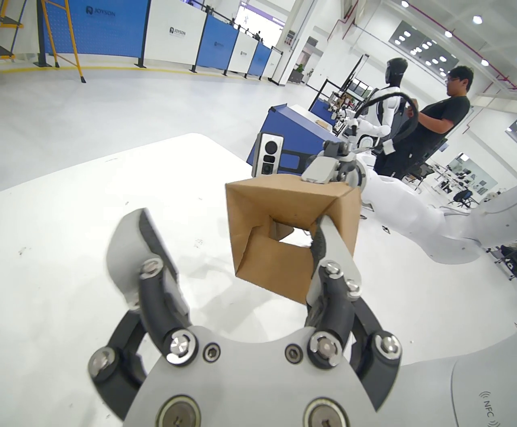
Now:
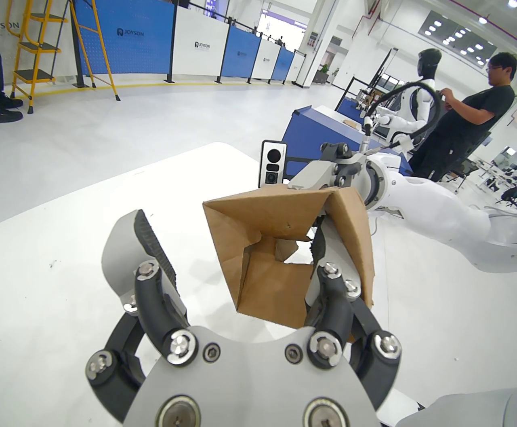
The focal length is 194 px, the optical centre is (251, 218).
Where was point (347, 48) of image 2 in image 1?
[322, 50]
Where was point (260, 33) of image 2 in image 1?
[238, 25]
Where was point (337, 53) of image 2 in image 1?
[313, 54]
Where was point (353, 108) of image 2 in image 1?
[325, 110]
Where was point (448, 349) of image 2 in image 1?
[405, 333]
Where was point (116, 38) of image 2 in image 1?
[85, 16]
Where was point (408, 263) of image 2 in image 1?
[369, 256]
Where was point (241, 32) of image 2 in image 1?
[218, 22]
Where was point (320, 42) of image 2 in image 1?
[297, 41]
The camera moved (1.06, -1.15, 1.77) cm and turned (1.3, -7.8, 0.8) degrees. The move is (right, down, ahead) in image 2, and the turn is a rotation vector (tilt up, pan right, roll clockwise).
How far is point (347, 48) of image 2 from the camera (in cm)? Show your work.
Same point in image 1: (322, 50)
Lens distortion: too large to triangulate
Estimated depth ≈ 558.6 cm
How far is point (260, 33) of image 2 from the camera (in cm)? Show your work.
Same point in image 1: (238, 25)
Lens distortion: too large to triangulate
Estimated depth ≈ 407.6 cm
